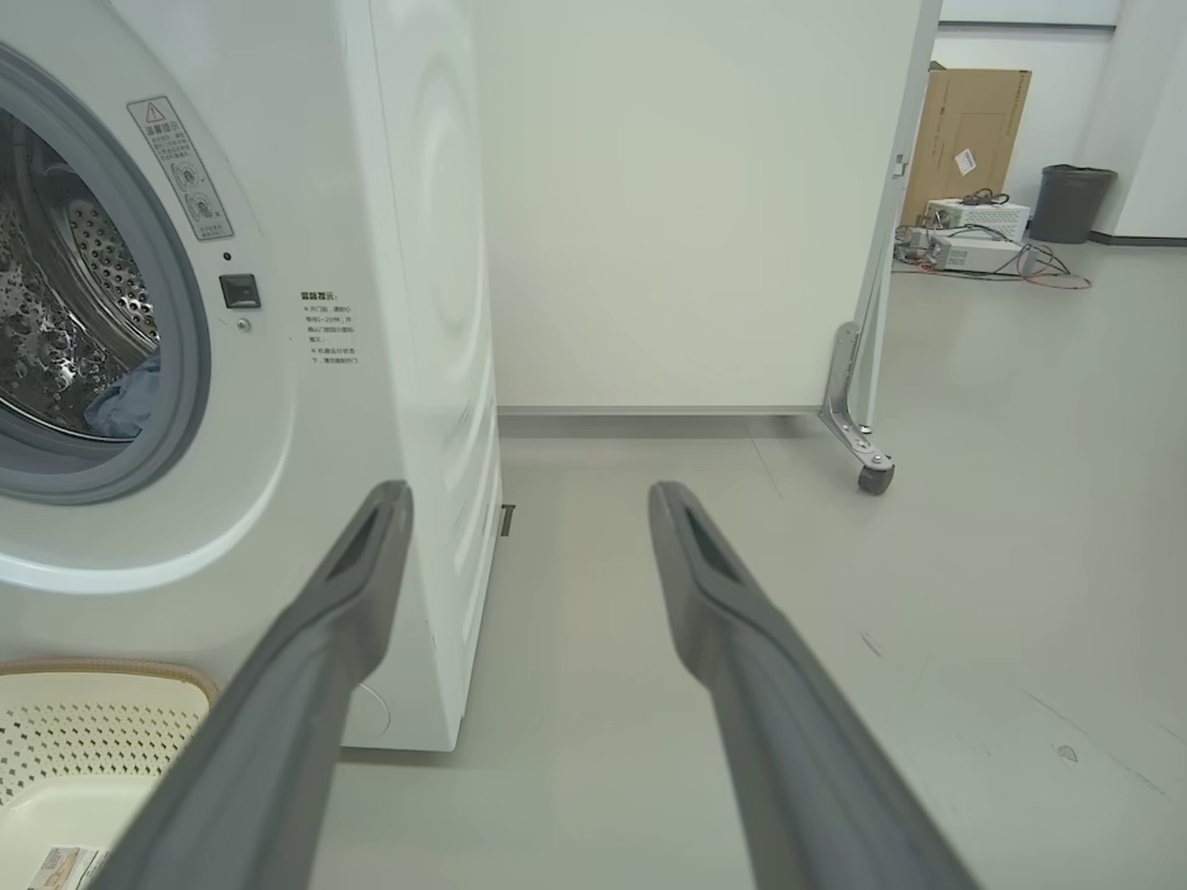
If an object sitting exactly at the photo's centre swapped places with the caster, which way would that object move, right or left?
right
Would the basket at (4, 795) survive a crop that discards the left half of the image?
no
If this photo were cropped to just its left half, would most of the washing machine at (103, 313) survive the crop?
yes
